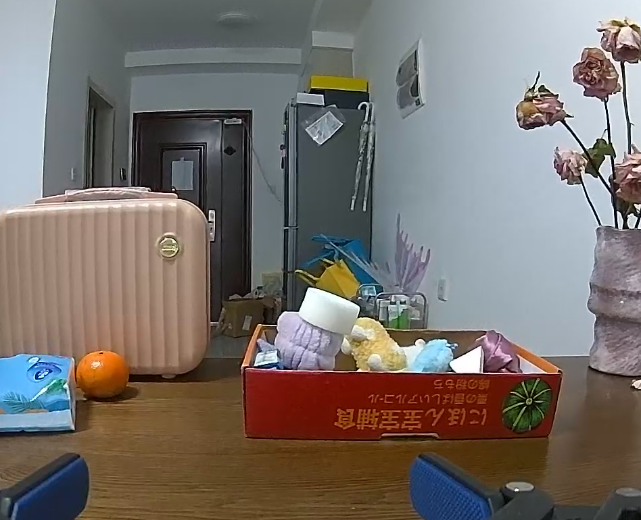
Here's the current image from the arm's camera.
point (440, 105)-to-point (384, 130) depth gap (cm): 88.3
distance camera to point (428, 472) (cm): 12.6
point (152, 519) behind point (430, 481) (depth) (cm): 17.6
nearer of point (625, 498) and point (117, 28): point (625, 498)
